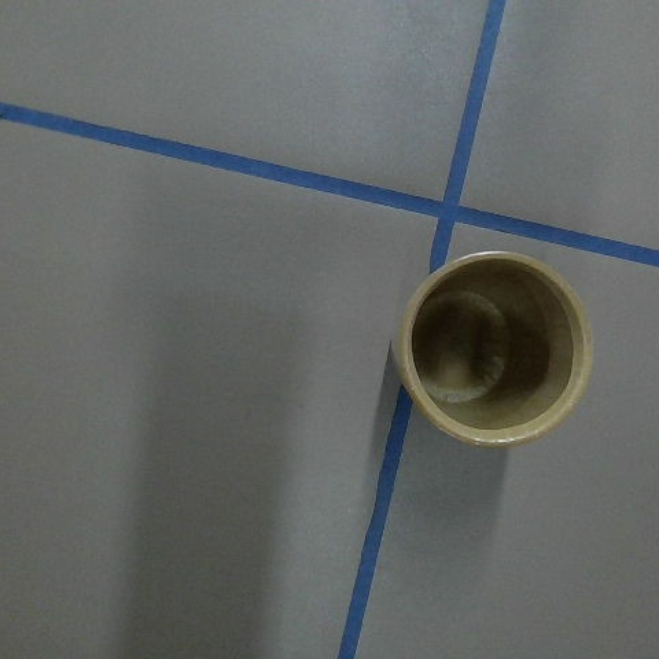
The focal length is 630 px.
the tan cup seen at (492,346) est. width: 3.7 in
